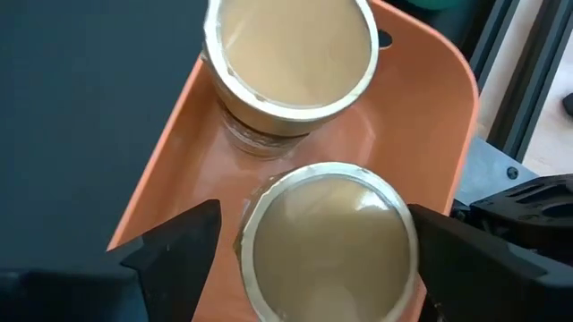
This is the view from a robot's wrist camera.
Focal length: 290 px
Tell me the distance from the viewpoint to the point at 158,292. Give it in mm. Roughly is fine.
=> 64
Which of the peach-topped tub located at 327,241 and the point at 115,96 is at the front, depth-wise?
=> peach-topped tub located at 327,241
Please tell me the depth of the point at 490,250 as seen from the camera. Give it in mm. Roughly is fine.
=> 70
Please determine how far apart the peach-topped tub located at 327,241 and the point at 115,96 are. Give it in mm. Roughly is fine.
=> 182
